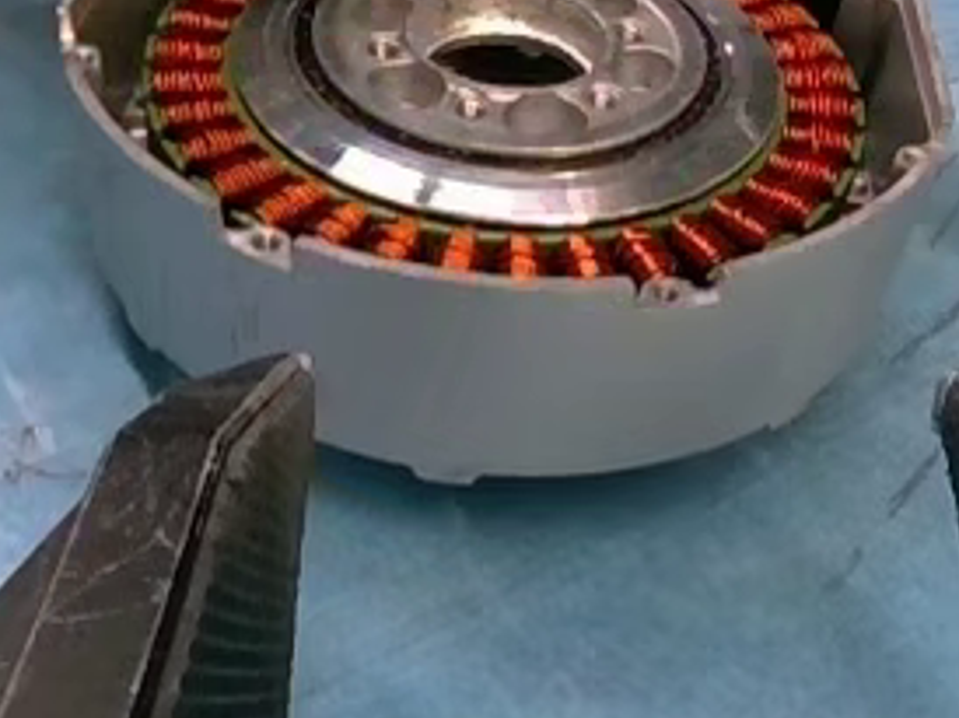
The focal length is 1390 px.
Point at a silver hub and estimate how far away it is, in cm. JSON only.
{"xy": [526, 75], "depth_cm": 15.8}
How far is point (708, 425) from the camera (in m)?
0.13
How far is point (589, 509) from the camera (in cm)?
14.1
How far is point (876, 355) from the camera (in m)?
0.16
